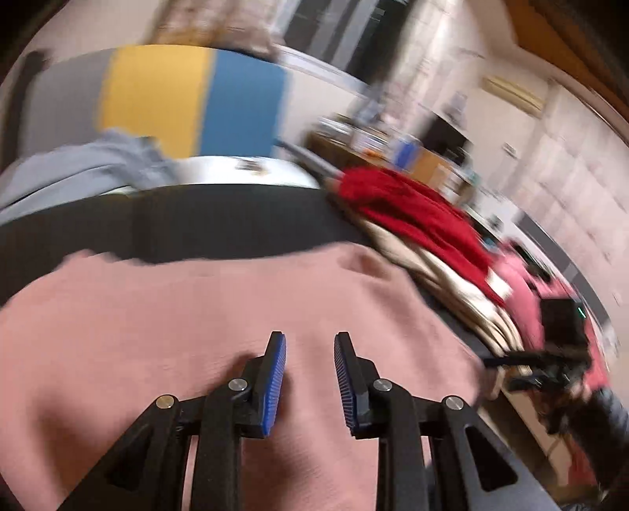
Give an estimate of the distance between the spot at <487, 196> and the spot at <511, 208>. (in cm) Number only.
34.1
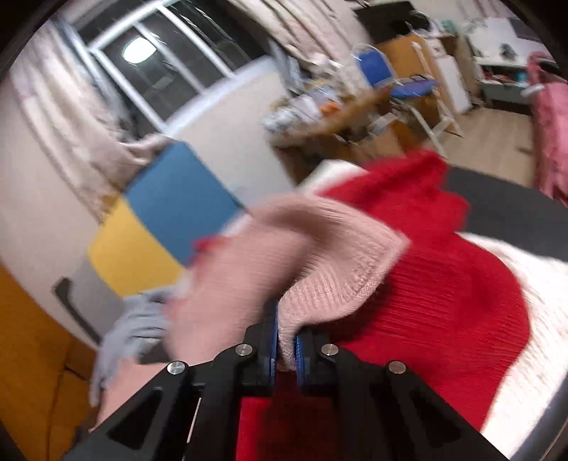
Give an estimate of the distance between the spot at <158, 311> and the spot at <117, 225>. (in cm) Number only.
44.4
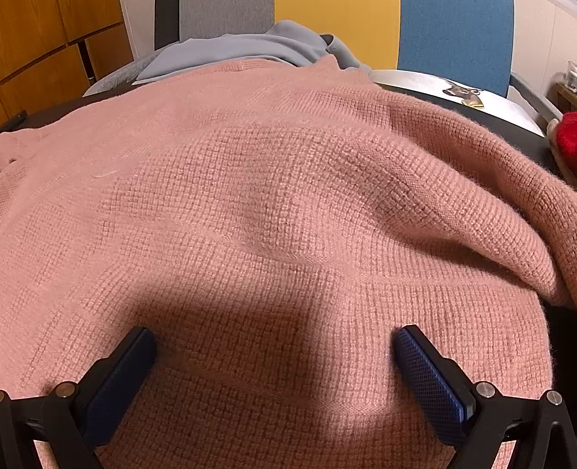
Give an estimate of the distance between the spot at <81, 251> and the spot at <149, 394>. (in cm) Number only.
9.7
